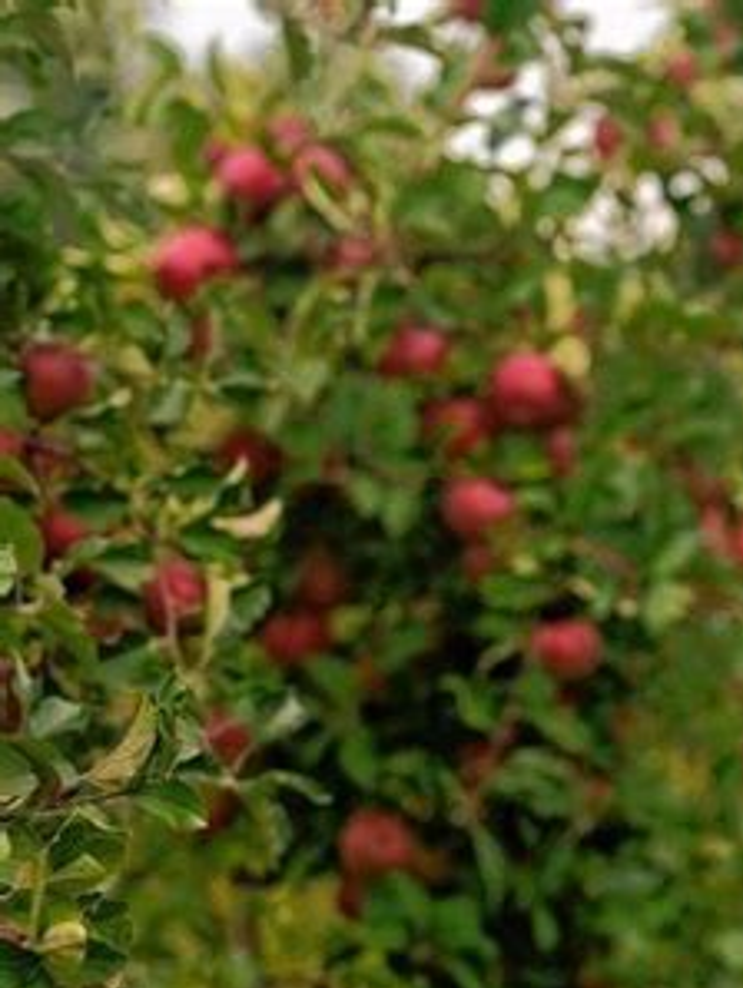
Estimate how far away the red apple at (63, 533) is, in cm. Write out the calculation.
Edges: (46, 558), (84, 523)
Physical size ~ 5.0 cm
Size in the image = sqrt((84 - 46)**2 + (558 - 523)**2) = 52 px
Focal length ~ 5130 px
Depth = focal length * physical size / size in the image = 5130 * 5.0 / 52 = 493.3 cm
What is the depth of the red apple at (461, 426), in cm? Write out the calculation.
Edges: (423, 425), (490, 425)
Physical size ~ 7.6 cm
Size in the image = 490 - 423 = 67 px
Depth = focal length * physical size / size in the image = 5130 * 7.6 / 67 = 581.9 cm
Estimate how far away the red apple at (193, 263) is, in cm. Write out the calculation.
Edges: (155, 285), (227, 239)
Physical size ~ 9.2 cm
Size in the image = sqrt((227 - 155)**2 + (285 - 239)**2) = 85 px
Depth = focal length * physical size / size in the image = 5130 * 9.2 / 85 = 555.2 cm
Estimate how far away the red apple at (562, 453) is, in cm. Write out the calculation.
Edges: (558, 427), (562, 475)
Physical size ~ 5.6 cm
Size in the image = sqrt((562 - 558)**2 + (475 - 427)**2) = 48 px
Depth = focal length * physical size / size in the image = 5130 * 5.6 / 48 = 598.5 cm
